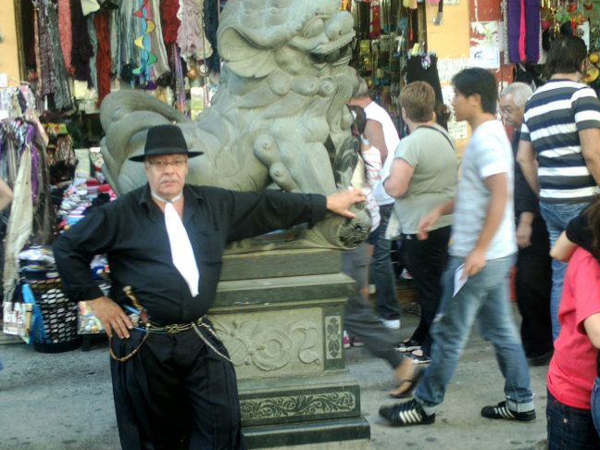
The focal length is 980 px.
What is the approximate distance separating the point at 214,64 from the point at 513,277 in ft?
11.4

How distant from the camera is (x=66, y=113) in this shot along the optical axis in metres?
9.02

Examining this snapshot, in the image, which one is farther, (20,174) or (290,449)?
(20,174)

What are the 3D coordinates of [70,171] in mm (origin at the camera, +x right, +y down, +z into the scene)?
(-2082, -483, 8876)

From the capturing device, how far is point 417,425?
5.35 m

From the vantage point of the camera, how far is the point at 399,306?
7.58 metres

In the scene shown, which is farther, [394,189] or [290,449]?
[394,189]

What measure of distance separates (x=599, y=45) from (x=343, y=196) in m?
6.10

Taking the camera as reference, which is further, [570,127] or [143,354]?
[570,127]

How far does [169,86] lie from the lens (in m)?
9.27

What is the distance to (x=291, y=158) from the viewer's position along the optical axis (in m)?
4.53

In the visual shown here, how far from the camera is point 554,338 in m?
6.57

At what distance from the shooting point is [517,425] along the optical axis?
534 cm

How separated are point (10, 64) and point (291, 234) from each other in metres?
4.98

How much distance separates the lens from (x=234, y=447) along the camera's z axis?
4.19 meters

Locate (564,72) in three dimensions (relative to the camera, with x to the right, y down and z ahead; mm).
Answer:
(1583, -911, 5936)

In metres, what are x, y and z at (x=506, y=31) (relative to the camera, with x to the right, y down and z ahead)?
(1.94, -1.80, 9.28)

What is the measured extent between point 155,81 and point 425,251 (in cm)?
374

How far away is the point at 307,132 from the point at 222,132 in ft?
1.33

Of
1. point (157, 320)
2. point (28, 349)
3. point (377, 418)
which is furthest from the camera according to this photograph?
point (28, 349)

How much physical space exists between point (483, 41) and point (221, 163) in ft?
17.6

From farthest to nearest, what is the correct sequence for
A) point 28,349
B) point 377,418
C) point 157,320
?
point 28,349 > point 377,418 > point 157,320

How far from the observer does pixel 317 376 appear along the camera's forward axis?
15.1ft
